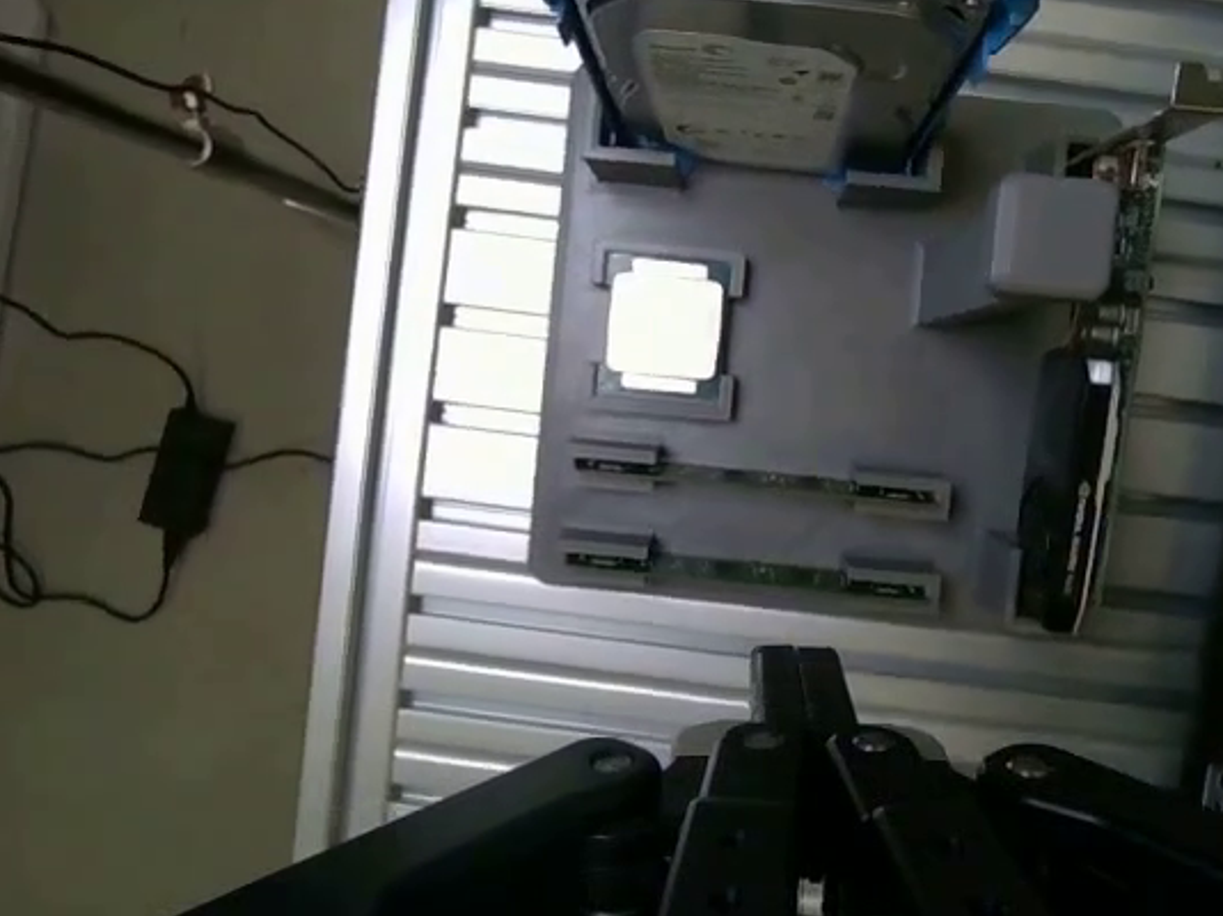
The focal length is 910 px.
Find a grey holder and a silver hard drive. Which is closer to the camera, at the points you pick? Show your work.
Grey holder: pixel (795, 397), depth: about 35.4 cm
Silver hard drive: pixel (750, 65), depth: about 24.6 cm
Comparison: 24.6 < 35.4
Closer to the camera: silver hard drive
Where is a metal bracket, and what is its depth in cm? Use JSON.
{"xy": [1198, 90], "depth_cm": 23.1}
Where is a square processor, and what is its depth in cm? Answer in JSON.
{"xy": [669, 328], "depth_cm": 34.1}
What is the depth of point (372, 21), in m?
1.220
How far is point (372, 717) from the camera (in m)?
0.372
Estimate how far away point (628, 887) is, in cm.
9.9
